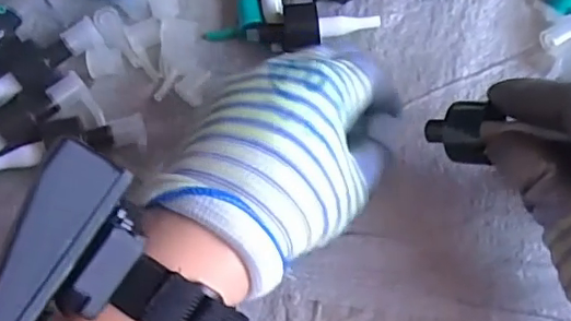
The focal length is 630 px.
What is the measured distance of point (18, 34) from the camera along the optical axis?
0.38m

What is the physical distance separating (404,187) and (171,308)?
0.16 metres

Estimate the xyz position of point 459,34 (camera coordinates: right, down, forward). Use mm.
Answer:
(105, -76, 373)

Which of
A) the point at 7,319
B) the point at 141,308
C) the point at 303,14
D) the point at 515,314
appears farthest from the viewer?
the point at 303,14

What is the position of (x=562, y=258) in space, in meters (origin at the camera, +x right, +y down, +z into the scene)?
(0.111, 0.039, 0.246)

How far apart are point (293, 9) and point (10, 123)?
0.554 ft

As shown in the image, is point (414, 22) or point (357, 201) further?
point (414, 22)

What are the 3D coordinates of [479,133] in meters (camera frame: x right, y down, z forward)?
(0.091, -0.013, 0.289)

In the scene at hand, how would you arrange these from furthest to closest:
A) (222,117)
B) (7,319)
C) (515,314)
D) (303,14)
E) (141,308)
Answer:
(303,14), (515,314), (222,117), (141,308), (7,319)

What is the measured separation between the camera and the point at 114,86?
37.5cm

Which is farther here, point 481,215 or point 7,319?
point 481,215

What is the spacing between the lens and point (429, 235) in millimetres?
335

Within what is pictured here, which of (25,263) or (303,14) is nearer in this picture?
(25,263)

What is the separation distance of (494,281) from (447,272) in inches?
0.98

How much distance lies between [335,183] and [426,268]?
92mm

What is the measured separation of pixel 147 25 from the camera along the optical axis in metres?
0.38

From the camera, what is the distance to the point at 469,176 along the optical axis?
344mm

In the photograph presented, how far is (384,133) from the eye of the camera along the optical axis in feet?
1.14

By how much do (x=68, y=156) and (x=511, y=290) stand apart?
231 mm

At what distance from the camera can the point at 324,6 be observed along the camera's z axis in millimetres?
383

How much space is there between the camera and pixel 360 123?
1.111ft

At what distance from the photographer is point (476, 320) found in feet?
1.05
